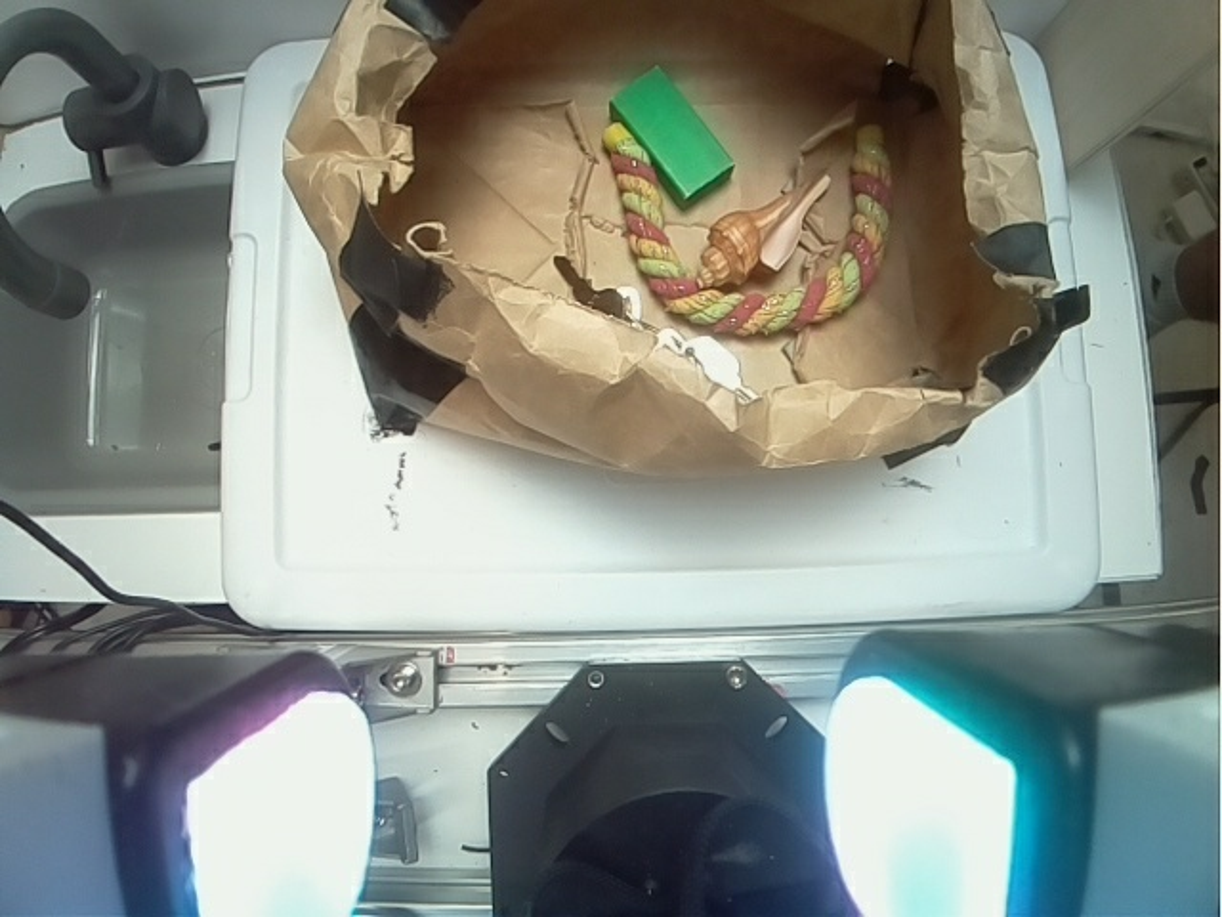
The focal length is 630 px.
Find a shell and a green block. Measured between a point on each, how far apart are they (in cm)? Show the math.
Shell: pixel (757, 237), depth ~ 28.4 cm
Green block: pixel (671, 130), depth ~ 29.2 cm
Gap in the image plane ~ 6.6 cm
Depth gap = 29.2 - 28.4 = 0.8 cm
Total distance = sqrt(gap in the image plane**2 + depth gap**2) = sqrt(6.6**2 + 0.8**2) = 6.6 cm
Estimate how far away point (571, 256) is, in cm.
29.8
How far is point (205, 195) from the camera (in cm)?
31.2
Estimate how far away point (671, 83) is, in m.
0.295
